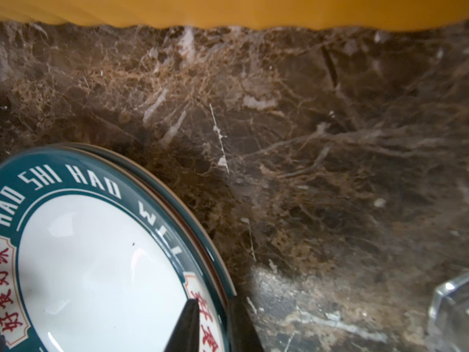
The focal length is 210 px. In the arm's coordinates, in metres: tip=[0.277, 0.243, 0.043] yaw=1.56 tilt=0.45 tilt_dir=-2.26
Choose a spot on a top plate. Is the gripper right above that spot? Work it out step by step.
Top plate: pixel (86, 271)
Going straight down, the gripper lands at: (211, 309)
Offset right in the image: about -0.098 m
Offset up in the image: about -0.012 m, ignoring height (the point only appears above the landing spot because of the viewpoint)
Image right, in the arm's axes = (cos(yaw), sin(yaw)) = (cos(1.56), sin(1.56)) = (0.011, 1.000)
Image up, in the arm's axes = (-sin(yaw), cos(yaw)) = (-1.000, 0.011)
Move = offset right * image right + offset up * image up = -0.098 * (0.011, 1.000) + (-0.012) * (-1.000, 0.011) = (0.011, -0.098) m
Goal = tip + move = (0.277, 0.243) + (0.011, -0.098) = (0.288, 0.145) m
Length of the move = sqrt(0.011^2 + (-0.098)^2) = 0.099 m
Lined up (within 0.02 m)? 0.099 >= 0.02, so no
